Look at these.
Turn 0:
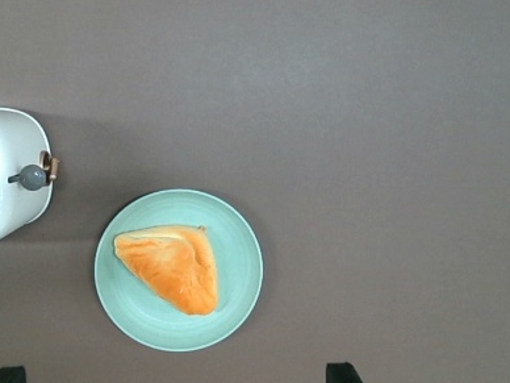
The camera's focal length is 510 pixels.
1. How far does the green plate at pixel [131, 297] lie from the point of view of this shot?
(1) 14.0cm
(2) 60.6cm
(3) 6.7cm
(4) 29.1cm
(2)
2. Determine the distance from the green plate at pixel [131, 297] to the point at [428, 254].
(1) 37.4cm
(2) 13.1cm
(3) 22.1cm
(1)
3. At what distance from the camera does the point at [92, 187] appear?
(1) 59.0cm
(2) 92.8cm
(1)
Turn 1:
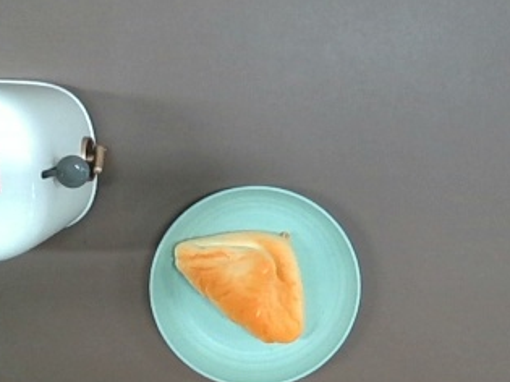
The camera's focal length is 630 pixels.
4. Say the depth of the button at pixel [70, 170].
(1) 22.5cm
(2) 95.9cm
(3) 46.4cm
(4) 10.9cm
(3)
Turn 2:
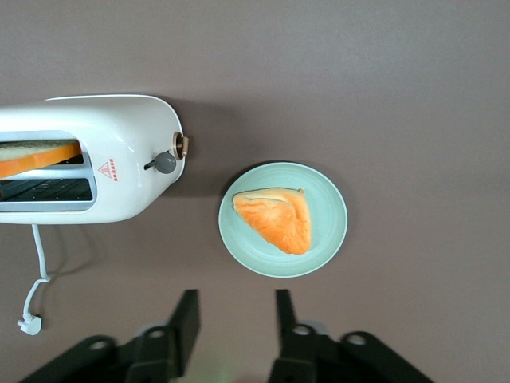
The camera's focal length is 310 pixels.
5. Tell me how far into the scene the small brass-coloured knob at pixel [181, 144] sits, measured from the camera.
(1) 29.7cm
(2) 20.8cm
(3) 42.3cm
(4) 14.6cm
(3)
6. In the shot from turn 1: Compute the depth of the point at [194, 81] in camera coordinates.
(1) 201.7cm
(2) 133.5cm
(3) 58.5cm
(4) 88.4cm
(3)
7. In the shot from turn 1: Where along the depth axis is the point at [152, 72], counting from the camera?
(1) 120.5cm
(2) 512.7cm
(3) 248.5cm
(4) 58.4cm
(4)
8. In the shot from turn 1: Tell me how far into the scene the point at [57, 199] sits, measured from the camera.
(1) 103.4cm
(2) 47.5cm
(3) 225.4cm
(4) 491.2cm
(2)
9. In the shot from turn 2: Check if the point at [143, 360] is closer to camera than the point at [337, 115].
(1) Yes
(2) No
(1)
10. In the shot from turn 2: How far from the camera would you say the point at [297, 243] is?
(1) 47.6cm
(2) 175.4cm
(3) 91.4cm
(1)
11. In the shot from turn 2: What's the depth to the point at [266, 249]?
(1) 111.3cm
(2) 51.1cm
(2)
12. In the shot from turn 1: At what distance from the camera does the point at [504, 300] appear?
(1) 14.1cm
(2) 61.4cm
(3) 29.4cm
(2)
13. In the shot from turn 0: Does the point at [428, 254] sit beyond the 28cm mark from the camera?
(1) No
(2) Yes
(2)
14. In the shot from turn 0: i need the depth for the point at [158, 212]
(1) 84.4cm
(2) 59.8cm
(2)
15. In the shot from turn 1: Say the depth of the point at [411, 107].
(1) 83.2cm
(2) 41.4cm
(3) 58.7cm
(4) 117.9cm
(3)
